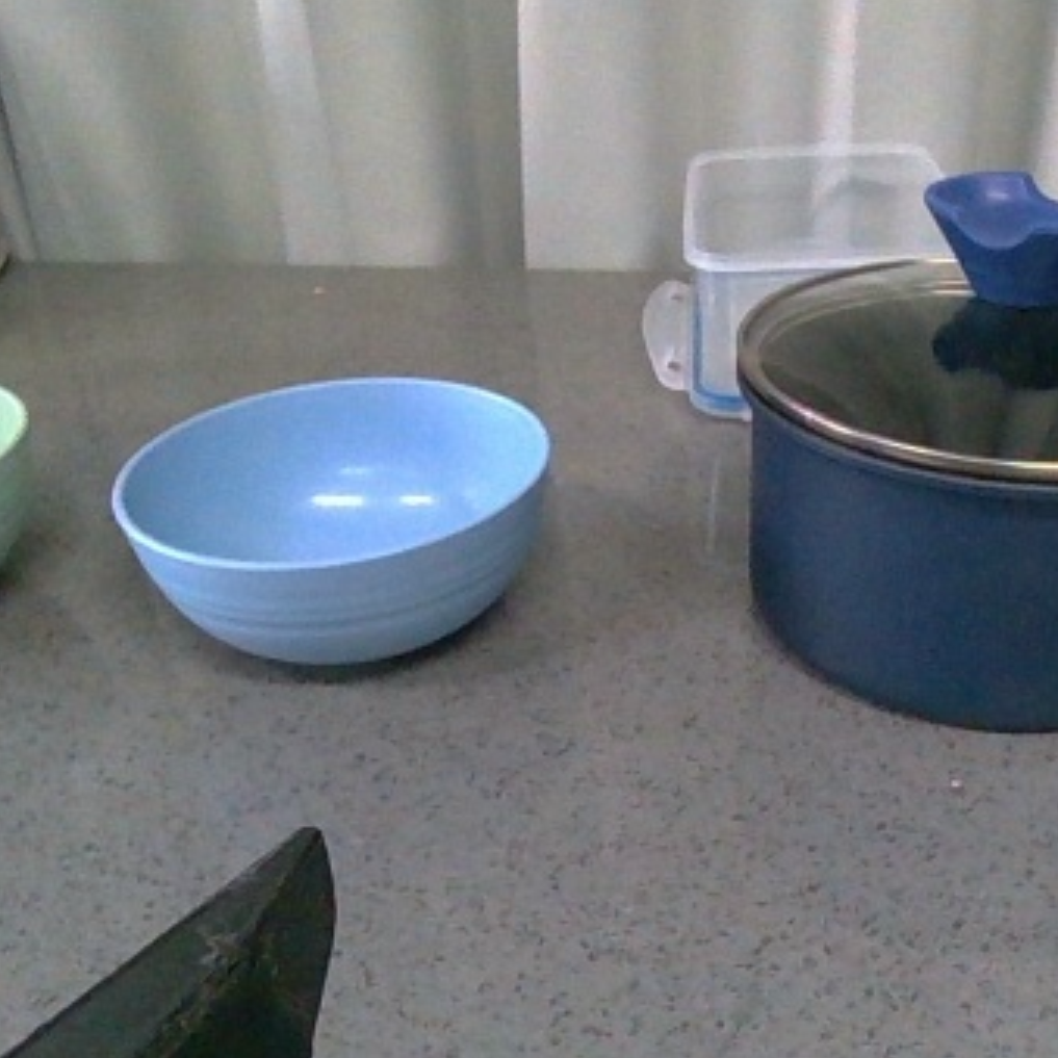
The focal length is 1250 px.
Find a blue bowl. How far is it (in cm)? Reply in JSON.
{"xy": [335, 522], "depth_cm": 44.8}
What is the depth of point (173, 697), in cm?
38.4
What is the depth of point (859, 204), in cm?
72.1
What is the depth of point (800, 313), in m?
0.406
